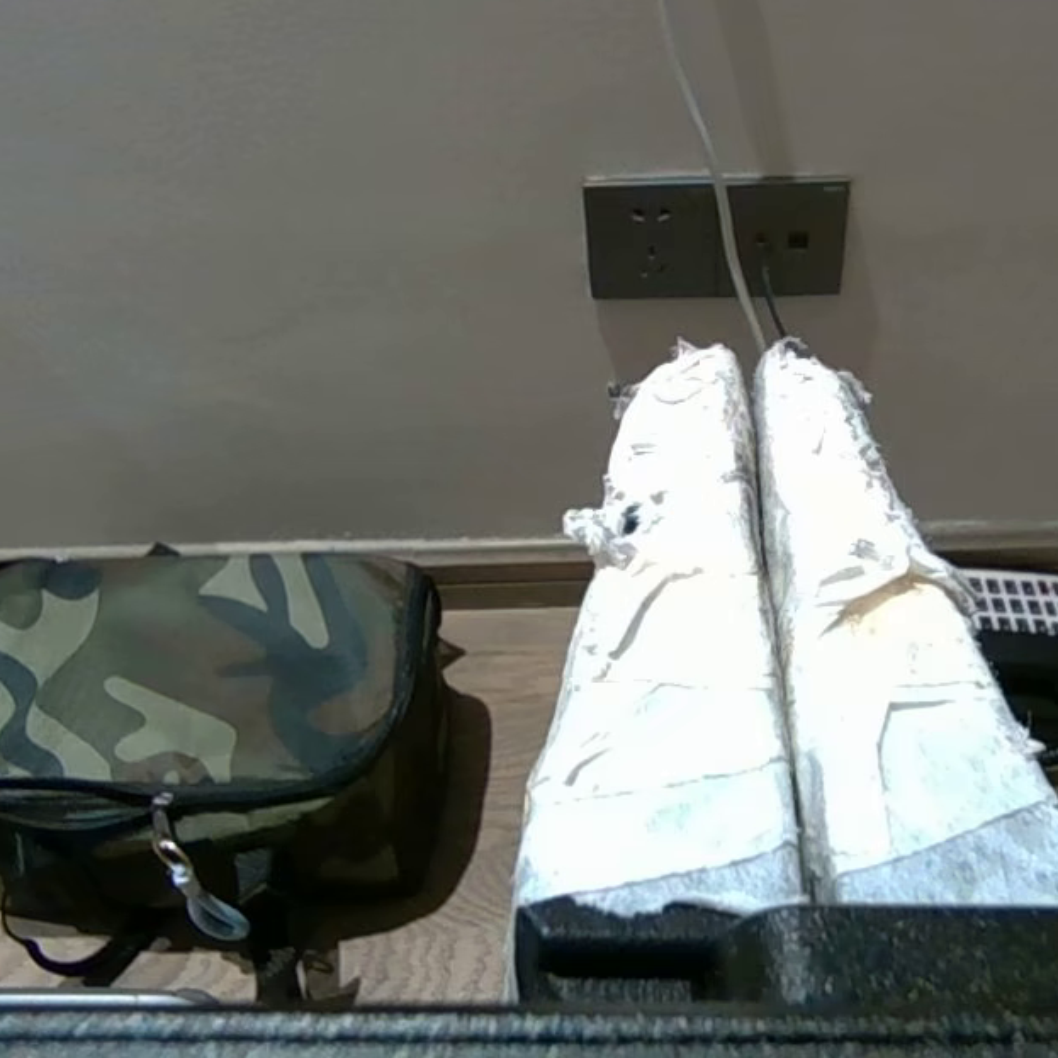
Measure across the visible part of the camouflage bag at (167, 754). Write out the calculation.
Actual size ≈ 24.4 cm
Opposite edges: (160, 555), (173, 917)
Size in the image = √((173 − 160)² + (917 − 555)²) = 362 px
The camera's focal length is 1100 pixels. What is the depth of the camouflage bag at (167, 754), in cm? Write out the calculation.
Depth = focal length × actual size ÷ size in the image = 1100 × 24.4 ÷ 362 = 74.1 cm
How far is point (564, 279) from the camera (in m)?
0.77
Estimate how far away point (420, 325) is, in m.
0.80
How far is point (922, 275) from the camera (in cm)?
77.3
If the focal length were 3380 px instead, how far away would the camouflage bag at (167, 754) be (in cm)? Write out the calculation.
Depth = focal length × actual size ÷ size in the image = 3380 × 24.4 ÷ 362 = 227.8 cm
